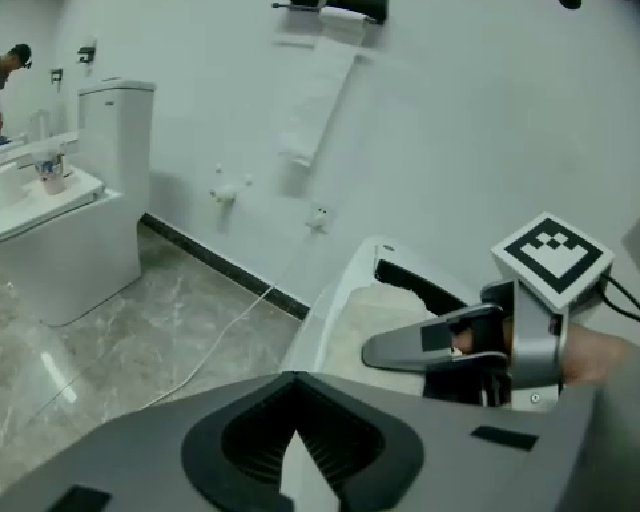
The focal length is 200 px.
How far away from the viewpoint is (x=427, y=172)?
50.2cm

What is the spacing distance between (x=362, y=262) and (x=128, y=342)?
0.736m

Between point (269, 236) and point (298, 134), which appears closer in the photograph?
point (298, 134)

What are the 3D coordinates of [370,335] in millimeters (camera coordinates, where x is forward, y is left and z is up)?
(167, -45, -69)

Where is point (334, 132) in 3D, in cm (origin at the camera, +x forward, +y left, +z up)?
(52.7, -4.7, 34.6)

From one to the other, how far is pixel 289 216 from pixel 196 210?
17.64 inches

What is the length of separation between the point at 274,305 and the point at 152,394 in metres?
0.562

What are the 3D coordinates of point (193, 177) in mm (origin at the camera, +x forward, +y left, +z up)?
(709, 507, 337)

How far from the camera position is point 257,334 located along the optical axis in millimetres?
685

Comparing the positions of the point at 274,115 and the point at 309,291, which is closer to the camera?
the point at 274,115

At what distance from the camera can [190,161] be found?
683 millimetres

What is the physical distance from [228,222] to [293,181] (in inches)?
12.88

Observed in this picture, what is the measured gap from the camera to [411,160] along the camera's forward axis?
503 millimetres

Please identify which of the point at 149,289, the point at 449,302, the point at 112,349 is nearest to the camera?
the point at 449,302

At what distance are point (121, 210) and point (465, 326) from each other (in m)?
0.804

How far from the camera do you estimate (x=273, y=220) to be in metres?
0.688

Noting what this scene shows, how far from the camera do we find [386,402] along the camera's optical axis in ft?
0.224

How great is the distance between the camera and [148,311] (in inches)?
21.79

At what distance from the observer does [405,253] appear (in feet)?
1.293

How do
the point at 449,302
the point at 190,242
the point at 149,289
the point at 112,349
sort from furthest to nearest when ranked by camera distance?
the point at 190,242 → the point at 149,289 → the point at 112,349 → the point at 449,302

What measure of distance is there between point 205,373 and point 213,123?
852 millimetres

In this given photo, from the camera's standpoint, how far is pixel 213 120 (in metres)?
0.590

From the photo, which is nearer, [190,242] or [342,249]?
[342,249]
